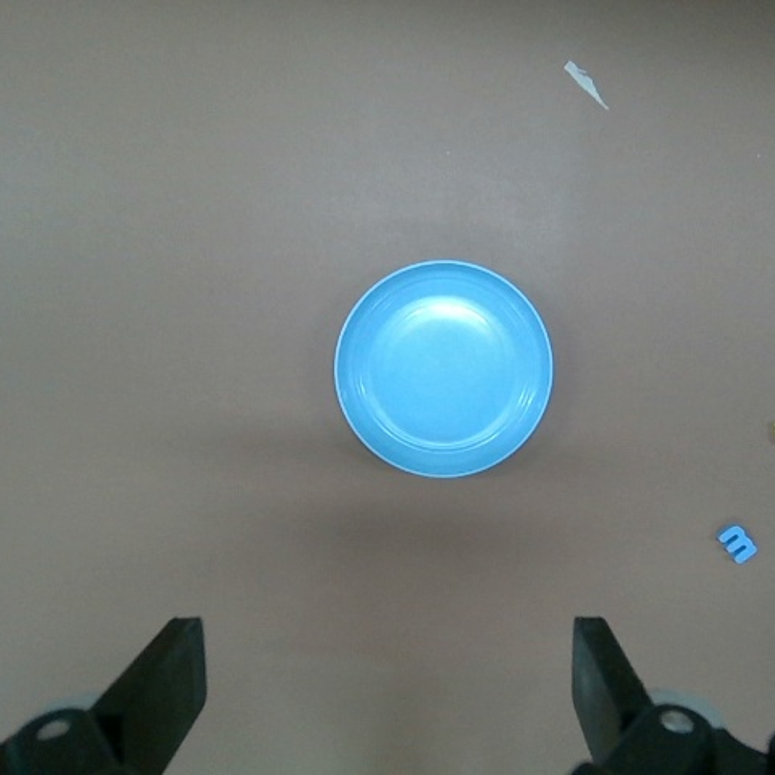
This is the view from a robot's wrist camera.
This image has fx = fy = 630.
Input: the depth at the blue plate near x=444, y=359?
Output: 22.8 inches
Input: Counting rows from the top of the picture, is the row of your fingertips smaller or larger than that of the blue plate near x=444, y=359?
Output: larger
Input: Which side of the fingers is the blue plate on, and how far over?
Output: right 0.9 inches
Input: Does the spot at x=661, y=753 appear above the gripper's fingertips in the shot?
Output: no
